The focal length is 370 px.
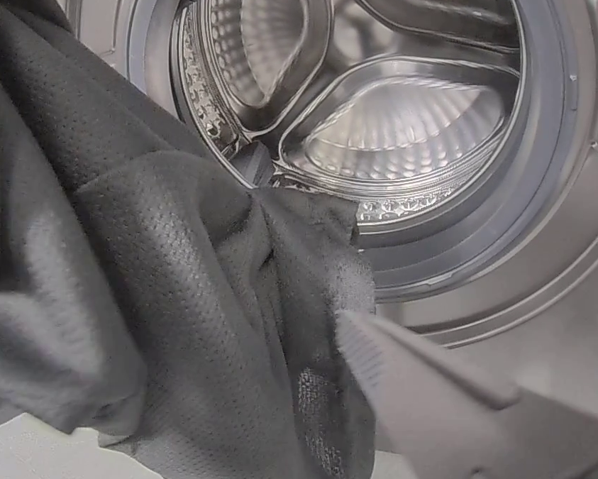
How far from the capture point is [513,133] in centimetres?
27.6

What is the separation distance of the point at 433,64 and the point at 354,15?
0.414 feet

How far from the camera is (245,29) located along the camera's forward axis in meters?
0.50

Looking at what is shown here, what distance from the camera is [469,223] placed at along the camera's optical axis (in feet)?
0.97

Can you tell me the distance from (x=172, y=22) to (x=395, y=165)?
39.7 centimetres

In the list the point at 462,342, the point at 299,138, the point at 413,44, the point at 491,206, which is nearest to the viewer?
the point at 491,206

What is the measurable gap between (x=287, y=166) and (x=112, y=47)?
395 millimetres

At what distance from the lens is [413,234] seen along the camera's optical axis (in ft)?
1.14

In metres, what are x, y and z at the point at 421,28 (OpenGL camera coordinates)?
(0.173, 0.255, -0.433)

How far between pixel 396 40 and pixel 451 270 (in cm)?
32.0

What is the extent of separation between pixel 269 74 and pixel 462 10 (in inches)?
11.56

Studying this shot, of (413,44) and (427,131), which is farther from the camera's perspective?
(427,131)

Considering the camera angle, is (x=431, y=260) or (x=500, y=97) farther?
(x=500, y=97)

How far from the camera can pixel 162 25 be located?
0.24 metres

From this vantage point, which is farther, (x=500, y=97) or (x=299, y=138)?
(x=299, y=138)

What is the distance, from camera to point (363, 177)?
57.7 cm

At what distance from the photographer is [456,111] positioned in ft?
1.64

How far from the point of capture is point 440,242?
1.013 feet

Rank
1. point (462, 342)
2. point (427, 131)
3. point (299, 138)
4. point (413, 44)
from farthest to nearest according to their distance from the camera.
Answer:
point (299, 138) → point (427, 131) → point (413, 44) → point (462, 342)

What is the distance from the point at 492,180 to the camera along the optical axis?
299 millimetres

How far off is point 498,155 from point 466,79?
23.4 cm

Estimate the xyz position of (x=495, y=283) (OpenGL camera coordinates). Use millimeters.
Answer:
(150, -39, -289)

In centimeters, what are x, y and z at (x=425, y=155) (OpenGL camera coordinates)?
(18.8, 11.3, -54.2)
